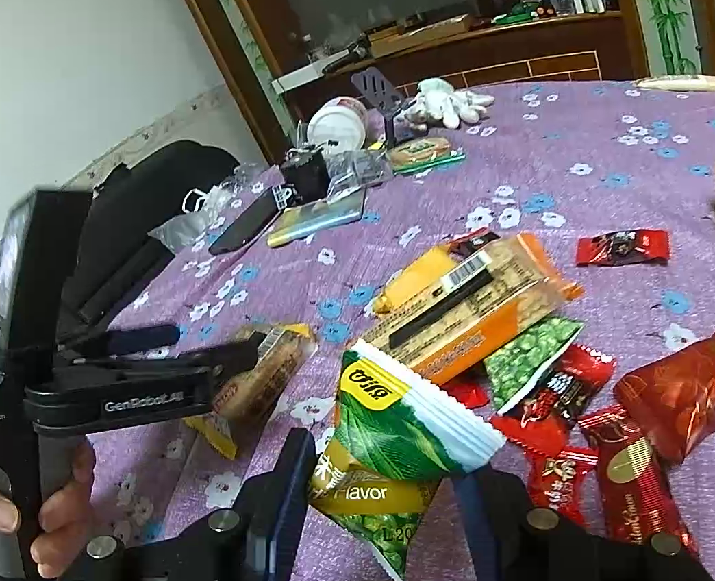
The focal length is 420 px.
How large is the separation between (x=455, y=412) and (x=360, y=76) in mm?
529

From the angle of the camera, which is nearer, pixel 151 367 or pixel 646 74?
pixel 151 367

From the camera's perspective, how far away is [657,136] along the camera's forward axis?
34.6cm

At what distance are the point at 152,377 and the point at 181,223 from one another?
1085 mm

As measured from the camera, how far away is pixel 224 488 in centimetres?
21.0

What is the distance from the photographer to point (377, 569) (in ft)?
0.481

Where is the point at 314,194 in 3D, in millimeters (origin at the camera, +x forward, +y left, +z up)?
(518, 54, 120)

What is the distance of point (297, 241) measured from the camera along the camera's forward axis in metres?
0.439

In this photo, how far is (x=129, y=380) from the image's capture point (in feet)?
0.511

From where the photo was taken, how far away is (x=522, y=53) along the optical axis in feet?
3.267

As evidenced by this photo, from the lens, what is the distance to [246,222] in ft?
1.765

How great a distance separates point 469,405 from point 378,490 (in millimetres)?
103

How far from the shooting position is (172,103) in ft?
5.210

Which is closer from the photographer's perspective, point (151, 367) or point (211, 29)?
point (151, 367)

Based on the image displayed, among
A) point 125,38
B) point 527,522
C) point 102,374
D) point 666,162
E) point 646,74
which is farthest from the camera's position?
point 125,38

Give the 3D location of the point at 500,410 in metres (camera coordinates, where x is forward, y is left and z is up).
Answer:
(0.169, -0.062, -0.051)

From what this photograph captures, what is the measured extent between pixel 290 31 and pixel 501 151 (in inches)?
55.88

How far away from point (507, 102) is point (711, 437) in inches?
21.63

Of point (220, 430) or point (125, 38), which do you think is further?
point (125, 38)

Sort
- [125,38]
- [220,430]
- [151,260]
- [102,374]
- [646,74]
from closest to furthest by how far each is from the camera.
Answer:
[102,374] < [220,430] < [646,74] < [151,260] < [125,38]

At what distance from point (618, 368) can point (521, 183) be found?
22.8cm

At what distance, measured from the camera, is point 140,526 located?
209mm

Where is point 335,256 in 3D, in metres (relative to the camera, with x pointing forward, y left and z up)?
(0.371, 0.019, 0.030)
